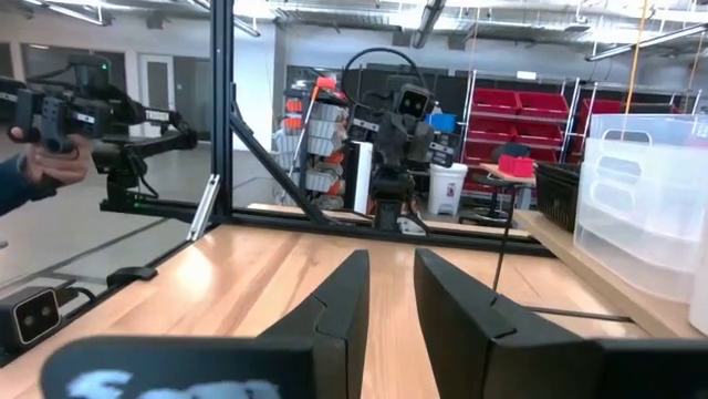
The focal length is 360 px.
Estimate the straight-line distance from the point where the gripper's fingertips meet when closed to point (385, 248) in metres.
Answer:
0.621

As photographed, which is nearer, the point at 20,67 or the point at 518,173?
the point at 518,173

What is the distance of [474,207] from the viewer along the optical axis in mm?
4140

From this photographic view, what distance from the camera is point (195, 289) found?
499 mm

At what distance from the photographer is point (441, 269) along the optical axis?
89 millimetres

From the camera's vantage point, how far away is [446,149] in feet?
1.946

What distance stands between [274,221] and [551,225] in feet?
1.779

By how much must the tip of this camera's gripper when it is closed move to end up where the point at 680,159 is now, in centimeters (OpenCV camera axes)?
(19.7, -4.6, 11.9)

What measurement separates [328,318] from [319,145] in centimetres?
291.7

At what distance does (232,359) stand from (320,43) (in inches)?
195.83

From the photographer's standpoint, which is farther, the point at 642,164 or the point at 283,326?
the point at 642,164

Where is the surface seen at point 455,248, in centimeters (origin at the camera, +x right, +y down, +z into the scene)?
(20.4, 9.5, 74.3)

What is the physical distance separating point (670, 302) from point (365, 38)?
4791 millimetres

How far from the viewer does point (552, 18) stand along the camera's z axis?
4.059 m

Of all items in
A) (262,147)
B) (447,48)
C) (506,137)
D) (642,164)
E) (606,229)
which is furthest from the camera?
(447,48)

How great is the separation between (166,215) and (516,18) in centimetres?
451.6

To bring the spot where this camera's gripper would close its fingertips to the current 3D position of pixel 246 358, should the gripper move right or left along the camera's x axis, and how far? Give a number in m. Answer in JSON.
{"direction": "left", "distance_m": 0.021}

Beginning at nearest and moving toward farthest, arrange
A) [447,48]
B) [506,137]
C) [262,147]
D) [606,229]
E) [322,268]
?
[606,229], [322,268], [262,147], [506,137], [447,48]

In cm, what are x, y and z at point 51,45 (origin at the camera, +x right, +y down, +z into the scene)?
(-380.0, -194.8, 444.4)

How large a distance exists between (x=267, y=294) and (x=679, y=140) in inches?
18.34

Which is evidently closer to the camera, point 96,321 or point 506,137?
point 96,321

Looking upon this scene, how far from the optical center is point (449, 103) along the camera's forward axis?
3.894 meters

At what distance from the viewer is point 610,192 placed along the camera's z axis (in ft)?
0.970

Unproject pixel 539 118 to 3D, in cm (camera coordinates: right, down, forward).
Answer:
(181.7, -83.8, 355.6)

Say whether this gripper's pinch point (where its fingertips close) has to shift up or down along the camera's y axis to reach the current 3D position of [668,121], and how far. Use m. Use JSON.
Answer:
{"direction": "up", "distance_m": 0.073}

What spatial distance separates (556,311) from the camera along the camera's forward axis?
0.524 metres

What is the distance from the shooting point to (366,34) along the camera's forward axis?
14.838 feet
